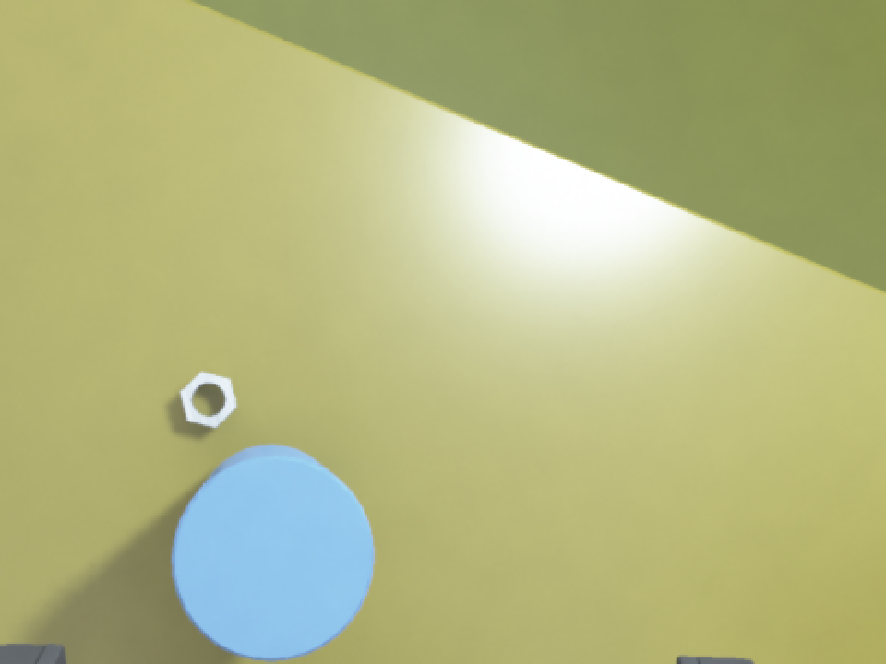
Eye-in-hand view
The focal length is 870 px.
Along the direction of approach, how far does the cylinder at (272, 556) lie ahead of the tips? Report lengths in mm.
Estimated 85 millimetres.
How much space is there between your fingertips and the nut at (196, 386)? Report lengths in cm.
That's about 17.7 centimetres.
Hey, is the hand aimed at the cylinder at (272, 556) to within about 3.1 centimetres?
no
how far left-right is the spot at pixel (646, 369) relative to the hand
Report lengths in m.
Maybe 0.096 metres to the right.
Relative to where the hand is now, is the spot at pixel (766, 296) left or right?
Going by the photo, right.
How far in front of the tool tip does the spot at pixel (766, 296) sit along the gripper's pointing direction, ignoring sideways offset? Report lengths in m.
Roughly 0.210 metres ahead of the tips.
